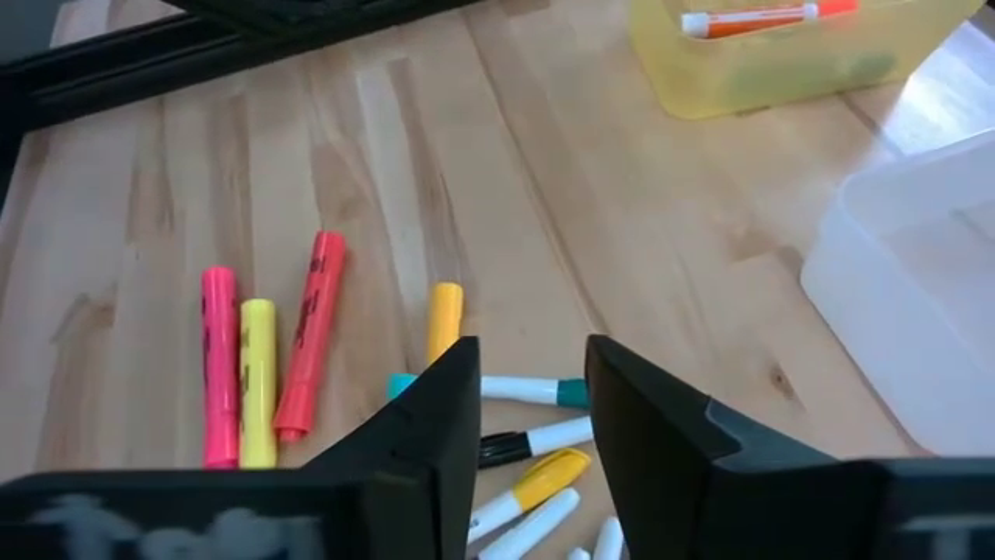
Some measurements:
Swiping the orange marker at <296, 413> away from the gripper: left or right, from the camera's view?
Left.
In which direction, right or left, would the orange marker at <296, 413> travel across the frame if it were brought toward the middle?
Right.
